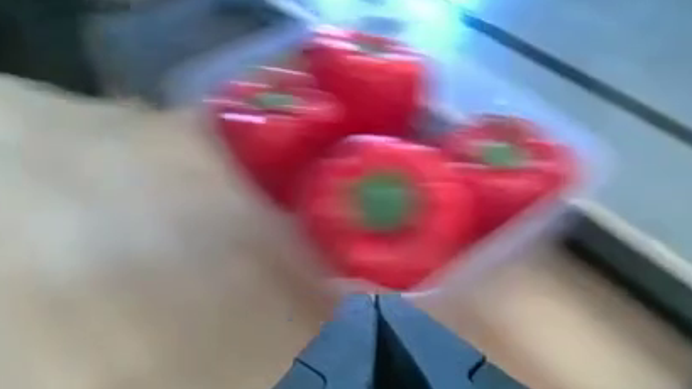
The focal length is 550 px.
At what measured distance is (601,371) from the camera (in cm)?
27.3

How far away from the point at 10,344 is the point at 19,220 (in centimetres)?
9.4

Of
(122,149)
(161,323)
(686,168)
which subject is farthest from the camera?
(686,168)

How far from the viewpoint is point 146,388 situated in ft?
0.884

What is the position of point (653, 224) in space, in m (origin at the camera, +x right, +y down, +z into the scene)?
(0.817, 0.080, 1.472)

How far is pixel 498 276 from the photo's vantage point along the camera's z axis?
1.016ft

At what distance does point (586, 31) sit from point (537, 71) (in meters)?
0.315

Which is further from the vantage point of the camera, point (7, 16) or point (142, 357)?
point (142, 357)

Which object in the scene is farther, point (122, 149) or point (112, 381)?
point (122, 149)

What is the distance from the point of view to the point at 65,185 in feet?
1.210

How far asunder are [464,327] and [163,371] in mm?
159

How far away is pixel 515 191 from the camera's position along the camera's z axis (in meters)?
0.256

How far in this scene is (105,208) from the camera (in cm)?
35.4

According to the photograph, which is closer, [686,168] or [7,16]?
[7,16]

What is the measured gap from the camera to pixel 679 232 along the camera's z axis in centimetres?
144.9

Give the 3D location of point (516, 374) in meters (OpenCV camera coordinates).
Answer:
(0.085, 0.090, 0.271)

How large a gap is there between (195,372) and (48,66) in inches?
6.41

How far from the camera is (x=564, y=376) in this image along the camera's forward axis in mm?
271

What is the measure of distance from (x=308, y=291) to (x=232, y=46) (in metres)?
0.205

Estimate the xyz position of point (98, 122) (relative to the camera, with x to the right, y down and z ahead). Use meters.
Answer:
(-0.188, -0.054, 0.414)

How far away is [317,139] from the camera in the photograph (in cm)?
28.8

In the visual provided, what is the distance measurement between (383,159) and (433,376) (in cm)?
18.7

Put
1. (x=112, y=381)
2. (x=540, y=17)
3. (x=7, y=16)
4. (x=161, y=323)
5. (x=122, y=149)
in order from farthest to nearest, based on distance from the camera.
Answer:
(x=540, y=17)
(x=122, y=149)
(x=161, y=323)
(x=112, y=381)
(x=7, y=16)
